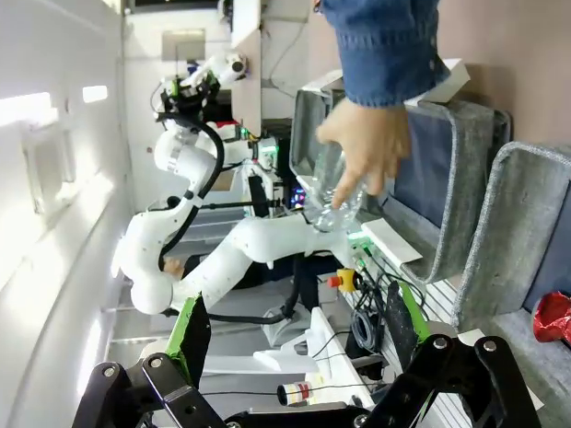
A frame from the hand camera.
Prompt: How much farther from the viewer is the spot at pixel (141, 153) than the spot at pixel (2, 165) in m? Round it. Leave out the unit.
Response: 3.5

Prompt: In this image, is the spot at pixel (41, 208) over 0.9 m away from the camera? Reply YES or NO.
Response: YES

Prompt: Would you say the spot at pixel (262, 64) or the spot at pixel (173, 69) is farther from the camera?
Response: spot at pixel (173, 69)

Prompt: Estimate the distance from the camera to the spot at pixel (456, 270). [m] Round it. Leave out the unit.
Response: 0.4

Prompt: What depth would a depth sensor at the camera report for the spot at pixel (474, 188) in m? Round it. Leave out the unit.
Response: 0.3

